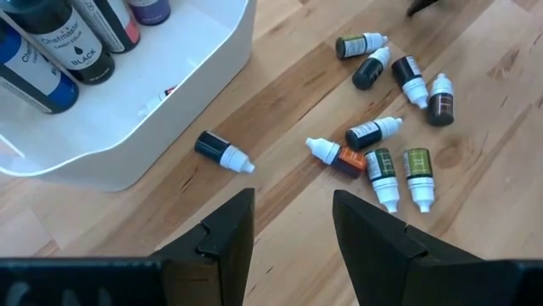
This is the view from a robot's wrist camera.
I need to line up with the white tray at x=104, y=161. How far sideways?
Should be 0.110 meters left.
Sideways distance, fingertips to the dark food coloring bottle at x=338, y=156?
From here, 0.039 meters right.
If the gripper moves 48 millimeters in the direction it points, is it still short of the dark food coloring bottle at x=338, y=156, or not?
Yes.
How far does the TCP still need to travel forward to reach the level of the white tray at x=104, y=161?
0.053 meters.
